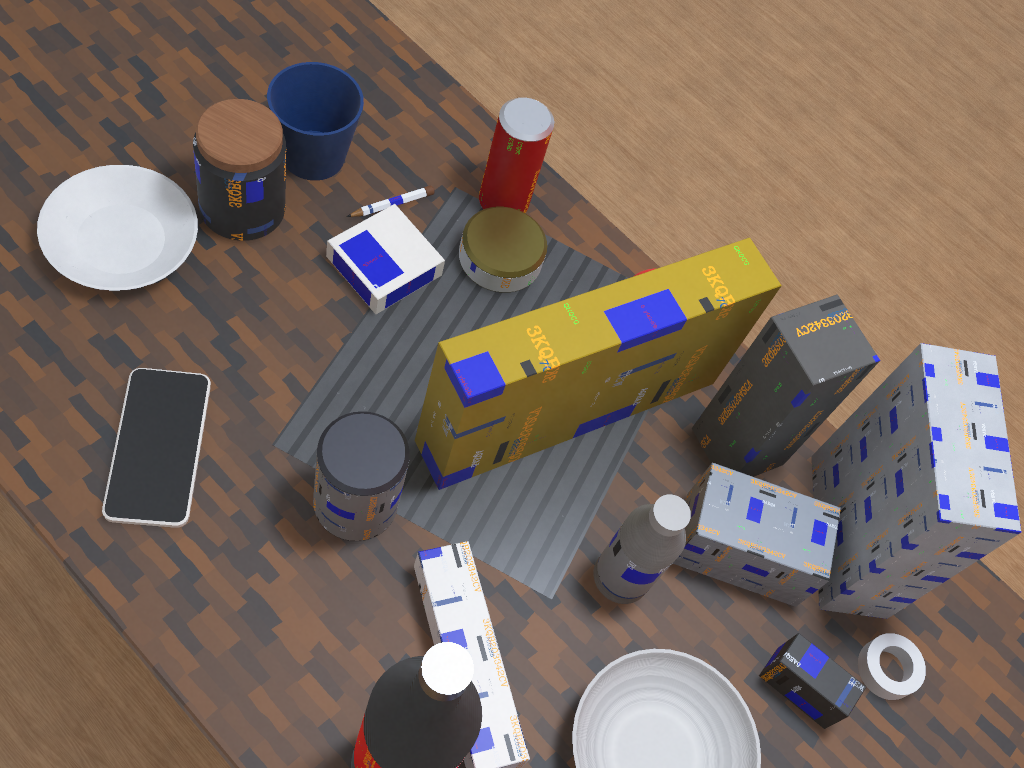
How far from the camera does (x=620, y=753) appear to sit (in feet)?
3.132

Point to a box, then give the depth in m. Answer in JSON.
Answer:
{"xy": [385, 258], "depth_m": 1.113}

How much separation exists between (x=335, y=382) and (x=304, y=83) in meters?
0.310

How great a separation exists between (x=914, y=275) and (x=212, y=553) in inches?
61.15

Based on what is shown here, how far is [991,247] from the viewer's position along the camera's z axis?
7.189ft

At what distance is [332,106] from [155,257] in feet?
0.776

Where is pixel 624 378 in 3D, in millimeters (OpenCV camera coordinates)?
(98, -5, 1010)

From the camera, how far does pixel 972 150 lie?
7.562 ft

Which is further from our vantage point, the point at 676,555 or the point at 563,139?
the point at 563,139

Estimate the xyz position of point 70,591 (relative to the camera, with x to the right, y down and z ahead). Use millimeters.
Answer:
(-605, 284, 1588)

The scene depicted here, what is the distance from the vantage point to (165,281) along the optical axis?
1092 millimetres

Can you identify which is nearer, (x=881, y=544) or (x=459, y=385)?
(x=459, y=385)

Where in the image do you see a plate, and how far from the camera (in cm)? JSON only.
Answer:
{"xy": [117, 227], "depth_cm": 110.5}

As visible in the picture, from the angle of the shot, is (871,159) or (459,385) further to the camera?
(871,159)

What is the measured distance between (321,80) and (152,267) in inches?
9.87

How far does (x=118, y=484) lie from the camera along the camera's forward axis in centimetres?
98.2

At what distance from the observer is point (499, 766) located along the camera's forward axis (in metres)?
0.900

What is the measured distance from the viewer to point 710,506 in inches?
39.29

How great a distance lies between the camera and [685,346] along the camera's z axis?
101.1 centimetres
